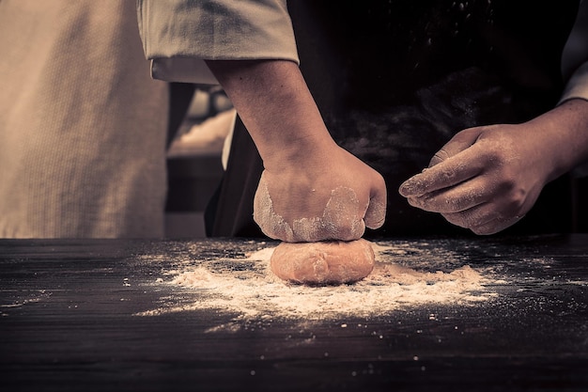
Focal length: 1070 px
Prompt: What would a ruler say the flour-dusted dough at 323,261 is, lengthwise? No need to be exact. Say it as you would aloud.
Response: eight centimetres

Prompt: i need the depth for the flour-dusted dough at 323,261
No need to be exact. Say it as you would aloud.
Response: eighty-four centimetres

